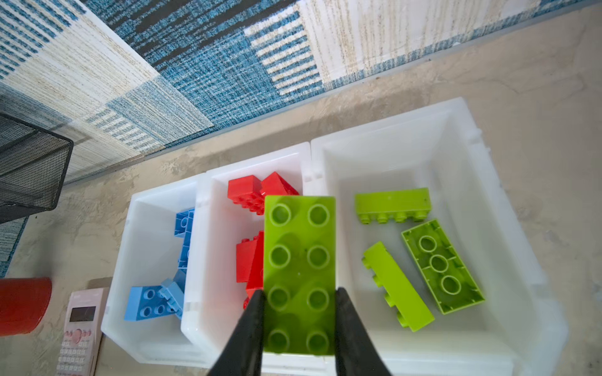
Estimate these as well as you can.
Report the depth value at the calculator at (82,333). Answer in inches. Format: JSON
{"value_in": 12.4}
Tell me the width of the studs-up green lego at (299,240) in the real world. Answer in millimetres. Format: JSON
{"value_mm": 29}
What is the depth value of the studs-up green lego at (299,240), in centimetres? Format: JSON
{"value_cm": 8.8}
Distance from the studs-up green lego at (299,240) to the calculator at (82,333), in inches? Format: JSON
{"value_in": 17.1}
